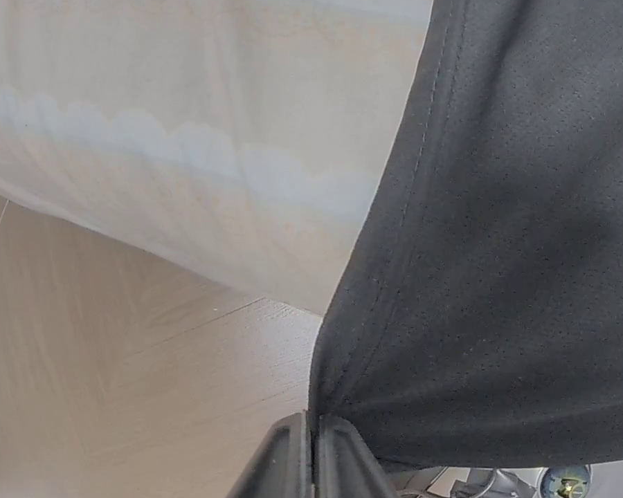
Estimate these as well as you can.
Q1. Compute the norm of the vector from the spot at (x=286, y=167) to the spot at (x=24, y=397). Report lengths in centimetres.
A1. About 81.6 centimetres apart.

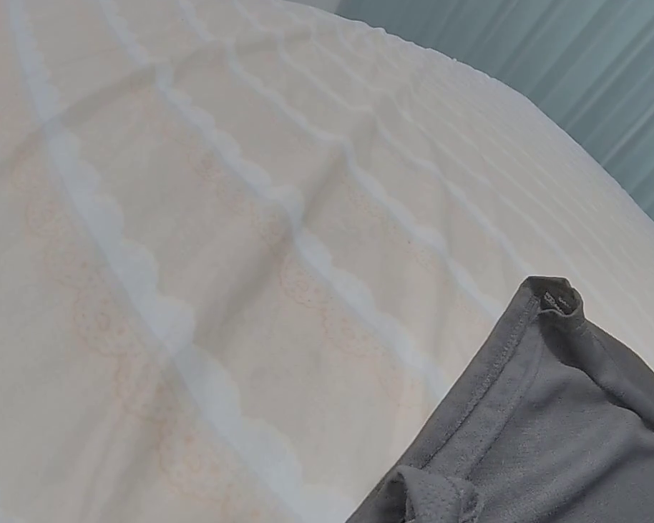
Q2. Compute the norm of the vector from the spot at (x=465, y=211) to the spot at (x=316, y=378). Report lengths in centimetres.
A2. About 19.4 centimetres apart.

